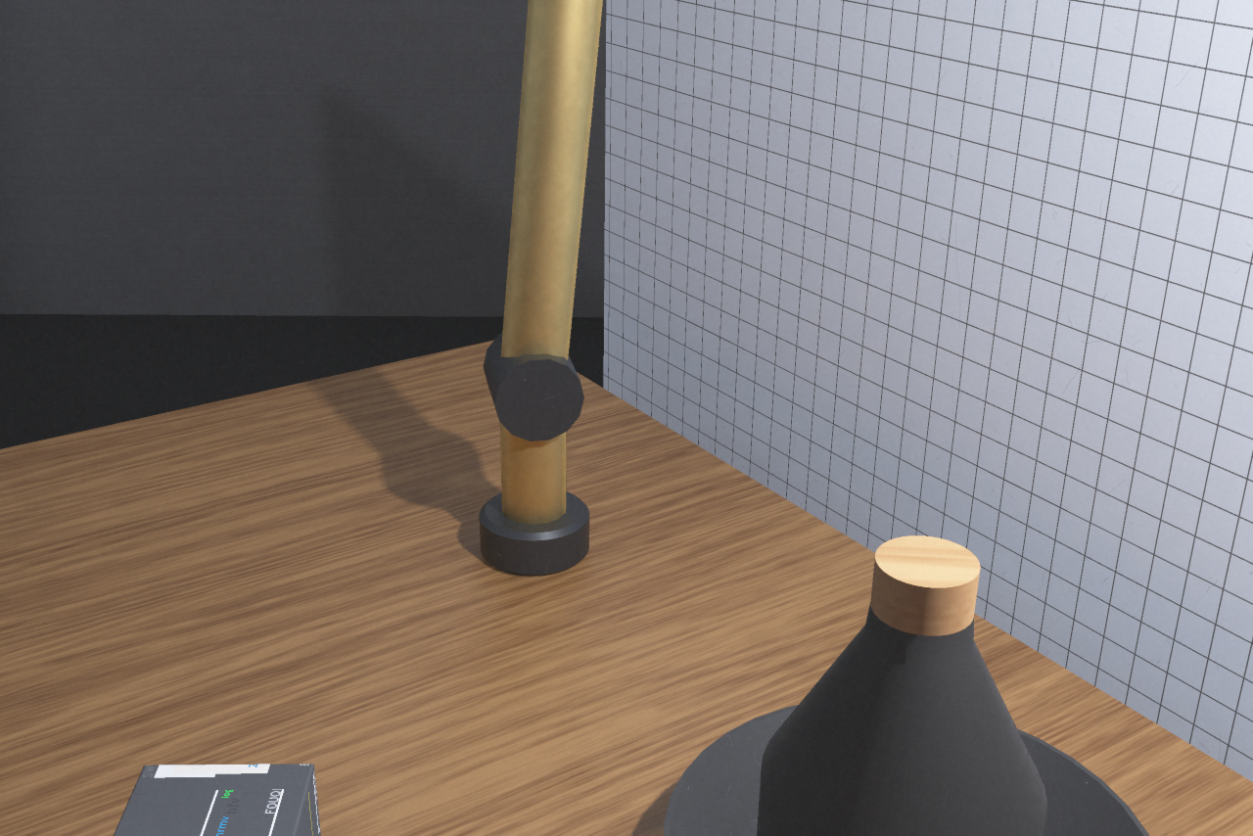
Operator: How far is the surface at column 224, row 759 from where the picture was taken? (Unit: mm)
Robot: 813
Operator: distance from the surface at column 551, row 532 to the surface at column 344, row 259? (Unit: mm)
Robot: 3145
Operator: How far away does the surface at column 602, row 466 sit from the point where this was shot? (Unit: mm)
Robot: 1164
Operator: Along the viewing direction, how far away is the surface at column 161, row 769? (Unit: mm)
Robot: 520
